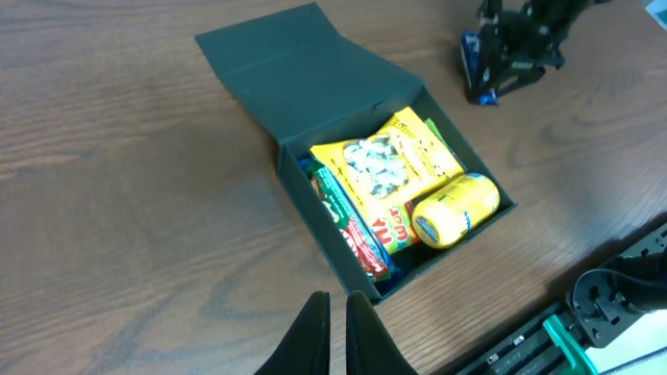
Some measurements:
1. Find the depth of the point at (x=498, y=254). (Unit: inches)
~17.1 in
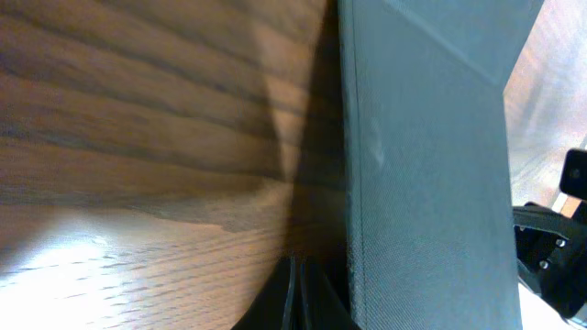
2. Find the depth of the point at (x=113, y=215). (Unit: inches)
~3.2 in
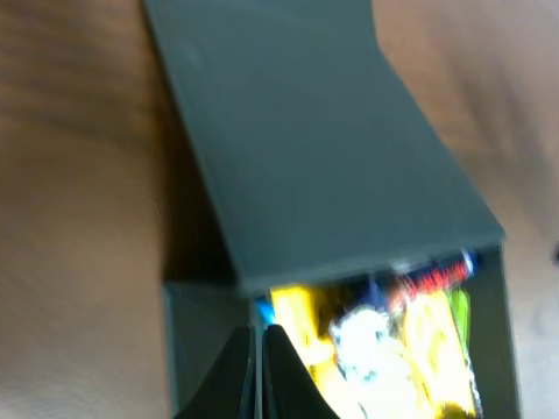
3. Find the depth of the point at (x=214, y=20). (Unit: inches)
~8.9 in
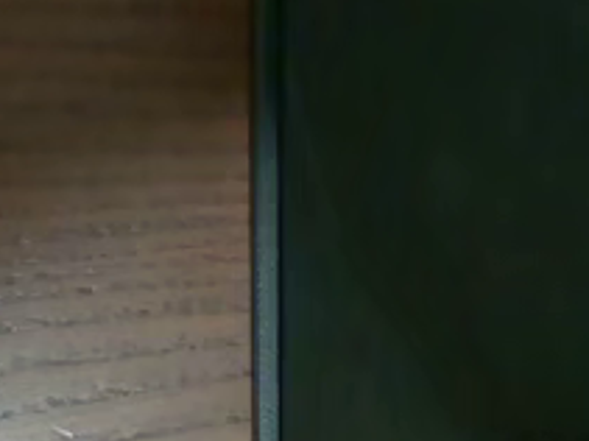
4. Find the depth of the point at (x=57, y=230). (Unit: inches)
~5.2 in
